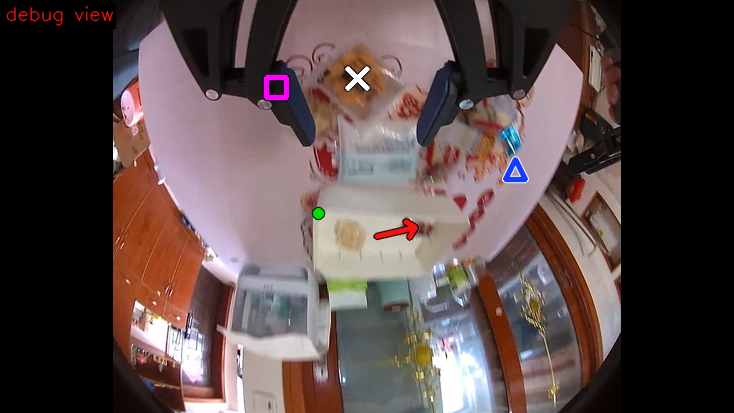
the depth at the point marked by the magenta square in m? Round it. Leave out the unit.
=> 0.06
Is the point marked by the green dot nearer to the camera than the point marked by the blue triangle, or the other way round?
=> point marked by the green dot
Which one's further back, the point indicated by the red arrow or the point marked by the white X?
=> point indicated by the red arrow
